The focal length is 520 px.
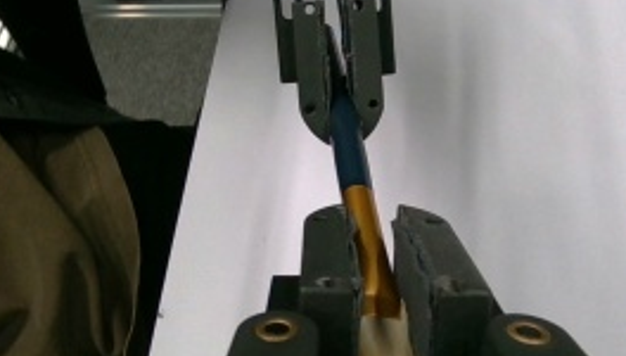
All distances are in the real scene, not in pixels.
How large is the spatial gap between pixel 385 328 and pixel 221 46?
0.260m

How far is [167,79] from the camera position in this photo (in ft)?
3.636

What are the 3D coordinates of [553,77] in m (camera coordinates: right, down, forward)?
(0.128, -0.054, 0.276)

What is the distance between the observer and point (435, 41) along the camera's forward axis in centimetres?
29.9

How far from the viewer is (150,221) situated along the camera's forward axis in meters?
0.369

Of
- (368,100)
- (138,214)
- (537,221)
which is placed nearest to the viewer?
(368,100)

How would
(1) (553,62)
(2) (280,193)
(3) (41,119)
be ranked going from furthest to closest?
(3) (41,119), (1) (553,62), (2) (280,193)

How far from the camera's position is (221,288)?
239mm

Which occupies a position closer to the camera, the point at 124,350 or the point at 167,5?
the point at 124,350

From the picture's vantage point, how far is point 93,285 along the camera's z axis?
0.338 meters

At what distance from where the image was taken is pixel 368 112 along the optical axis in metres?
0.146

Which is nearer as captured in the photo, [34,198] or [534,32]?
[534,32]

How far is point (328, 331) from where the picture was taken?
0.077 meters

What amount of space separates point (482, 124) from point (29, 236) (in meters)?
0.288

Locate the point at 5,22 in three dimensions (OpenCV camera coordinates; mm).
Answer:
(-259, -131, 444)

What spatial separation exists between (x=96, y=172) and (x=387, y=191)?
230 mm

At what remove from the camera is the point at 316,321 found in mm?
76

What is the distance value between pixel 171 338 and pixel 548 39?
0.830 feet

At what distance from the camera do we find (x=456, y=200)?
247 millimetres

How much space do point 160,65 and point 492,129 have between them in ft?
3.236

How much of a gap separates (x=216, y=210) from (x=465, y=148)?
129 mm

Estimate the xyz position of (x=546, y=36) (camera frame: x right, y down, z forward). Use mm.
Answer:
(131, -79, 291)

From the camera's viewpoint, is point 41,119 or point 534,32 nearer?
point 534,32
